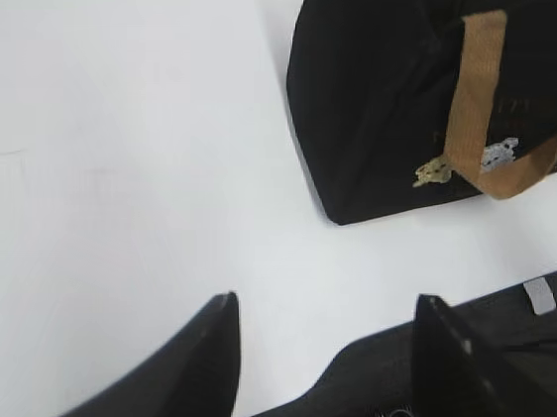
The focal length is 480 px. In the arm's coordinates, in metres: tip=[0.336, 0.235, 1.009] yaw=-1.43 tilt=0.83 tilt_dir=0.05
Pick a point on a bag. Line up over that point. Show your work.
Bag: at (396, 95)
Going straight down, the gripper lands at: (287, 406)
Offset right in the image ≈ 0.050 m
Offset up in the image ≈ 0.153 m
Image right, in the arm's axes = (cos(yaw), sin(yaw)) = (cos(-1.43), sin(-1.43)) = (0.140, -0.990)
Image up, in the arm's axes = (-sin(yaw), cos(yaw)) = (0.990, 0.140)
Move = offset right * image right + offset up * image up = 0.050 * (0.140, -0.990) + 0.153 * (0.990, 0.140) = (0.158, -0.028) m
Target = tip + move = (0.336, 0.235) + (0.158, -0.028) = (0.494, 0.207) m
Length of the move = sqrt(0.158^2 + (-0.028)^2) = 0.160 m
Lined up before moving (within 0.02 m)? 0.160 >= 0.02, so no
